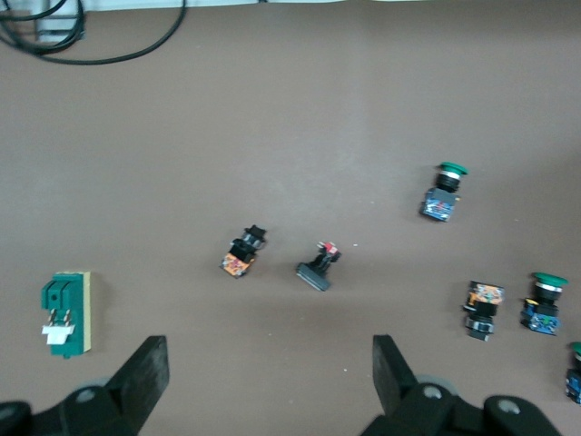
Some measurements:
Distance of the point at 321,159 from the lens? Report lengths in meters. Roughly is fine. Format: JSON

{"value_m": 0.51}

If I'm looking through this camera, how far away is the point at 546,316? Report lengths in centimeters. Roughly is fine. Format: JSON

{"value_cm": 47}

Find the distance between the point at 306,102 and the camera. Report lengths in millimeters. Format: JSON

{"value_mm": 515}

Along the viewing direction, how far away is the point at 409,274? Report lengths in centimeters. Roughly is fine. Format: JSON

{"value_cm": 51}

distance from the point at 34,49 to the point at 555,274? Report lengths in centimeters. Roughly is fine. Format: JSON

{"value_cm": 84}

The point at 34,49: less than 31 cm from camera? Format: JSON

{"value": false}

